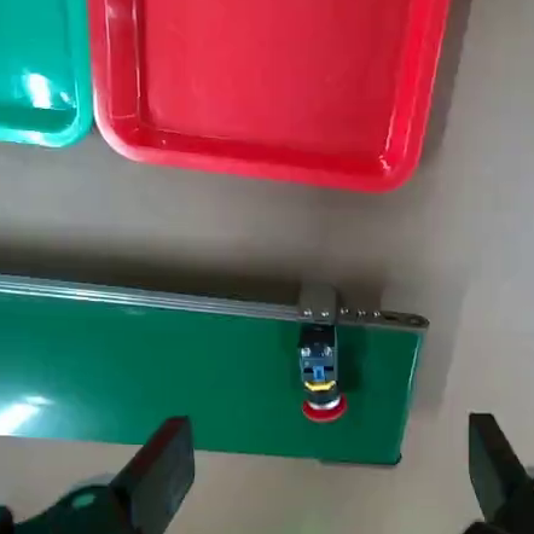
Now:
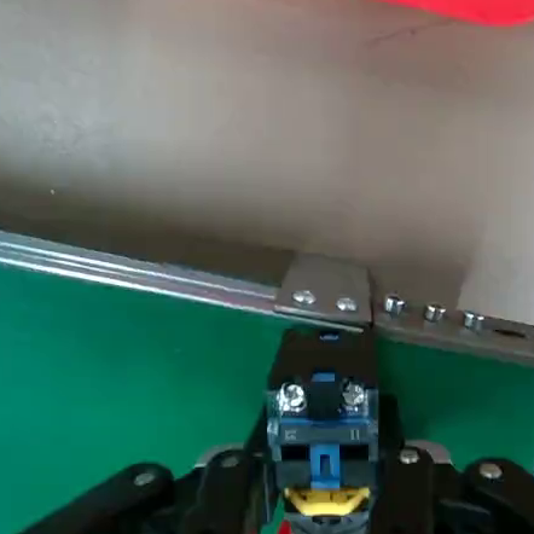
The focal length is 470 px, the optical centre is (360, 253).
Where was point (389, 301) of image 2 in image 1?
[342, 310]
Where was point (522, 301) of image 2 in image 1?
[413, 296]
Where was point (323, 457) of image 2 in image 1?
[318, 370]
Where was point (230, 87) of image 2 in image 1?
[263, 212]
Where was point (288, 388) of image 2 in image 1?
[304, 348]
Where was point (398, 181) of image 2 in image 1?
[346, 247]
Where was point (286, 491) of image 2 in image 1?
[306, 383]
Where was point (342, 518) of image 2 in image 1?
[328, 391]
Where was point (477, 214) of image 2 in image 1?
[386, 258]
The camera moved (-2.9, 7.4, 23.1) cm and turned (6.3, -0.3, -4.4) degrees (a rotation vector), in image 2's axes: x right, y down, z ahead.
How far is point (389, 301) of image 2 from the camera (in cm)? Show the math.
Match in image 1: (342, 310)
Lens distortion: small
With the camera's turn undone = (342, 310) rotated by (-6.3, 0.3, 4.4) degrees = (338, 362)
Shift in y = 362 - 301 = 61 px
Pixels from centre = 362 - 253 = 109 px
Depth = (focal length × move down - pixels from centre × move ahead) / shift = (470 × 7.4 - 109 × 23.1) / 61 = (3478 - 2517.9) / 61 = 960.1 / 61 = 15.7 cm
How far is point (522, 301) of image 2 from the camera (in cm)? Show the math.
Match in image 1: (413, 296)
Lens distortion: small
With the camera's turn undone = (413, 296) rotated by (-6.3, 0.3, 4.4) degrees = (411, 353)
Shift in x = 411 - 522 = -111 px
Pixels from centre = 411 - 360 = 51 px
Depth = (focal length × move right - pixels from centre × move ahead) / shift = (470 × (-2.9) - 51 × 23.1) / (-111) = (-1363 - 1178.1) / (-111) = -2541.1 / (-111) = 22.9 cm
